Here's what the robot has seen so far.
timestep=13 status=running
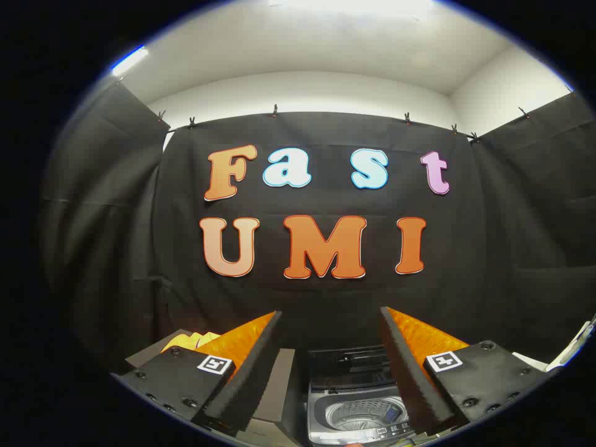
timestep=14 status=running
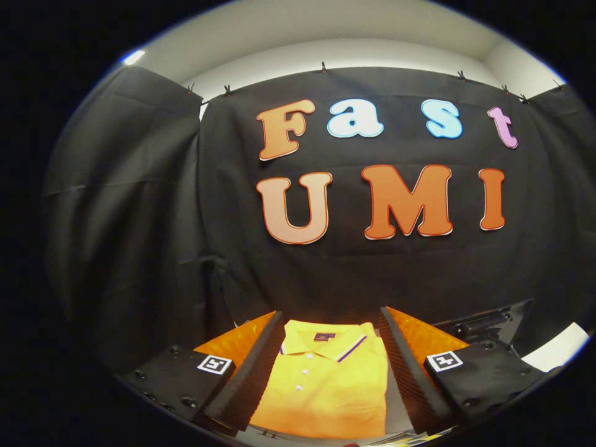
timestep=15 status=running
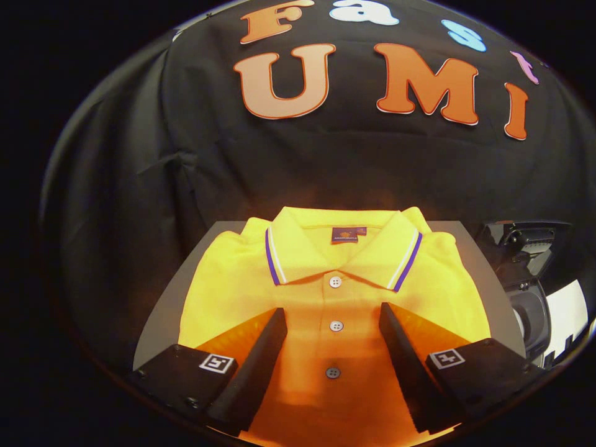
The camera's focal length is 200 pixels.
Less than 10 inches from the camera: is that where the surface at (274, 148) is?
no
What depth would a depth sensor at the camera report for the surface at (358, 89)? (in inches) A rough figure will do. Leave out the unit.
18
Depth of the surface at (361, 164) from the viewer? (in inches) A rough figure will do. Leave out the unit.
24
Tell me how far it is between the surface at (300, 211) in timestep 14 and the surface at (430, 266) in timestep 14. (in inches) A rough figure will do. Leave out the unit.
24
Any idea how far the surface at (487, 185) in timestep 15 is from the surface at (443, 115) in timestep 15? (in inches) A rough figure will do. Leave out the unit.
16
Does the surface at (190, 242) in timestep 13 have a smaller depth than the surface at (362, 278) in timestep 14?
no
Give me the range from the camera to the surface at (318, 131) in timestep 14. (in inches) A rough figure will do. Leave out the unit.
31
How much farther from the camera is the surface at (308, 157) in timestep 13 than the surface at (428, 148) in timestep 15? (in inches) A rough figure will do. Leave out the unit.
19
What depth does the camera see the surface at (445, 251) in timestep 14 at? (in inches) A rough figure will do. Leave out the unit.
26
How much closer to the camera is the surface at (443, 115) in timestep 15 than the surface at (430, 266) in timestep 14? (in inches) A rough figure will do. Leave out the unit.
10
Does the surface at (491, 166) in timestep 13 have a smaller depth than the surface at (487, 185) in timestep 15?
no
